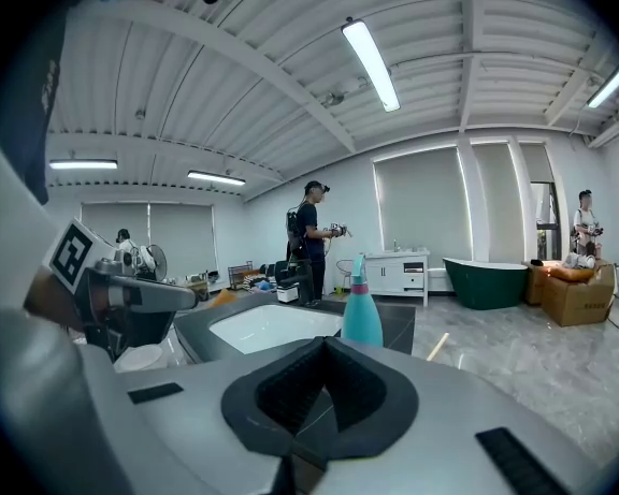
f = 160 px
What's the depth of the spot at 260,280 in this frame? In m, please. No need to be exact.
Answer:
3.93 m.
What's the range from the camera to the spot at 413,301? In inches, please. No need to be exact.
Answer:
87 in.
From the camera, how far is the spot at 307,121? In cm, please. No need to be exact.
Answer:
219 cm.
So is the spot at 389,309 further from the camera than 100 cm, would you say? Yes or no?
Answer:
No.
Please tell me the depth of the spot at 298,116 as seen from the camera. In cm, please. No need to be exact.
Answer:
206 cm.
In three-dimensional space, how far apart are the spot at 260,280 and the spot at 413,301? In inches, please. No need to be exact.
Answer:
132 in.
